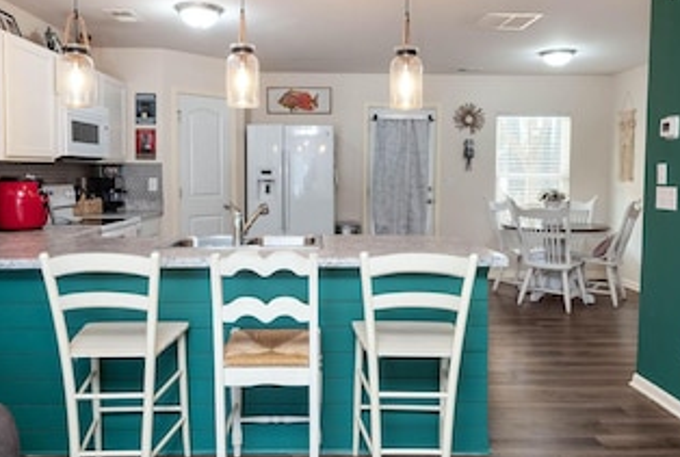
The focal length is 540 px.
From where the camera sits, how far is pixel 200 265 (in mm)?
2260

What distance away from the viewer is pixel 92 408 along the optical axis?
7.87 ft

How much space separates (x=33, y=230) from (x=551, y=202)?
5009 mm

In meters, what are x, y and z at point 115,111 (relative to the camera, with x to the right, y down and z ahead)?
(-1.87, -0.99, 4.36)

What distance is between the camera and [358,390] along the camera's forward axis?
2.39m

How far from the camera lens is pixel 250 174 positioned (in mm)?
5492

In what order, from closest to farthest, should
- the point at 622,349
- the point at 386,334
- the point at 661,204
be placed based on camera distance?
the point at 386,334
the point at 661,204
the point at 622,349

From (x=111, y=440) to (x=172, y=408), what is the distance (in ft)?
1.54

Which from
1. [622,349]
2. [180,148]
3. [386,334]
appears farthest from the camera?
[180,148]

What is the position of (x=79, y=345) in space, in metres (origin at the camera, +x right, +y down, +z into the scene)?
(-0.98, 0.43, 2.03)

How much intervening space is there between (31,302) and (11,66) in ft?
4.96

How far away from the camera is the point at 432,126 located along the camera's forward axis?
6118 millimetres

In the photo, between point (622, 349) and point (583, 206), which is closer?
point (622, 349)

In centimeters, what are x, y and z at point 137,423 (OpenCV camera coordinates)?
(-91, 86, 245)

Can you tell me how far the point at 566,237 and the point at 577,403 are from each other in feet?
7.24

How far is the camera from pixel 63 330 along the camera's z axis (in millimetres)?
1940

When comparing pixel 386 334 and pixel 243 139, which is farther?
pixel 243 139

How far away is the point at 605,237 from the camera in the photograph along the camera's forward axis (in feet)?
19.2

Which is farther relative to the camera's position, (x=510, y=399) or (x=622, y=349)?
(x=622, y=349)

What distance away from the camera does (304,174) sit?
556 centimetres

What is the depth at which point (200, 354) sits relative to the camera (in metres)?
2.44

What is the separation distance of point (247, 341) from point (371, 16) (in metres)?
2.56

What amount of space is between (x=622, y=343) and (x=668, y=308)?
1.23m
